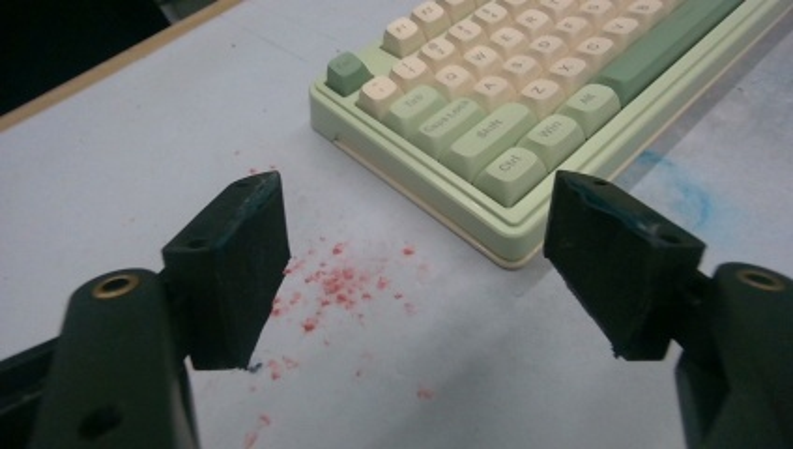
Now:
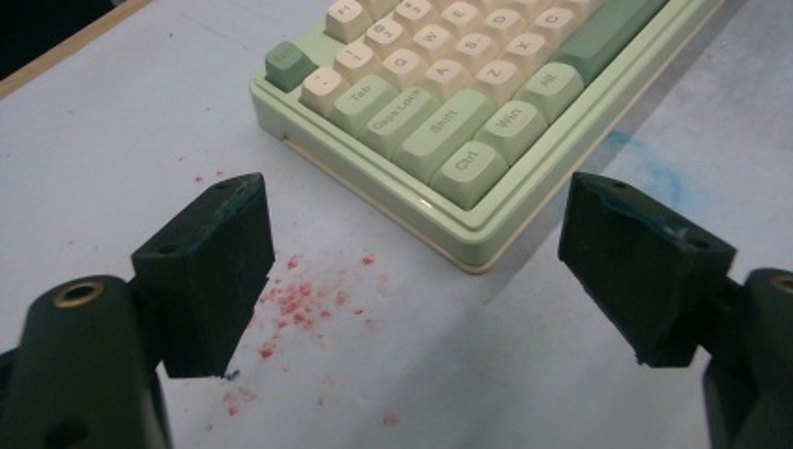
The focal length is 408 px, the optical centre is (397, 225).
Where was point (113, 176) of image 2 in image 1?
[174, 164]
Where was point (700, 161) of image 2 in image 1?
[729, 183]
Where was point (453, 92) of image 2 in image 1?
[499, 104]
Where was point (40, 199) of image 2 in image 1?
[106, 179]
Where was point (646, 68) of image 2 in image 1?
[679, 95]
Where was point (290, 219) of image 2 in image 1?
[337, 211]
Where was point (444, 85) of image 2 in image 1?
[490, 97]
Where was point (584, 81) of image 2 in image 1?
[621, 102]
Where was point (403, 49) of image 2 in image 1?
[454, 65]
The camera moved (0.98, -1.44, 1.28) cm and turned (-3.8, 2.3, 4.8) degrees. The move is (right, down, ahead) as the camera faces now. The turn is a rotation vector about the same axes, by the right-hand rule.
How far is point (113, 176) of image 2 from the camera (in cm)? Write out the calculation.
Match in image 1: (174, 164)
Lens distortion: small
With the camera's turn undone = (174, 164) rotated by (3.8, -2.3, -4.8) degrees = (144, 155)
Parallax in x = 144 - 113 = 31 px
Pixels from centre = 144 - 397 = -253 px
Depth = (focal length * move right - pixels from centre * move ahead) / parallax = (408 * 0.98 - (-253) * 1.28) / 31 = (399.84 - (-323.84)) / 31 = 723.68 / 31 = 23.3 cm
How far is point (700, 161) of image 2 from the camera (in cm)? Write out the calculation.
Match in image 1: (729, 183)
Lens distortion: small
With the camera's turn undone = (729, 183) rotated by (3.8, -2.3, -4.8) degrees = (700, 131)
Parallax in y = 131 - 161 = -30 px
Pixels from centre = 131 - 225 = -94 px
Depth = (focal length * move down - pixels from centre * move ahead) / parallax = (408 * (-1.44) - (-94) * 1.28) / (-30) = (-587.52 - (-120.32)) / (-30) = -467.2 / (-30) = 15.6 cm
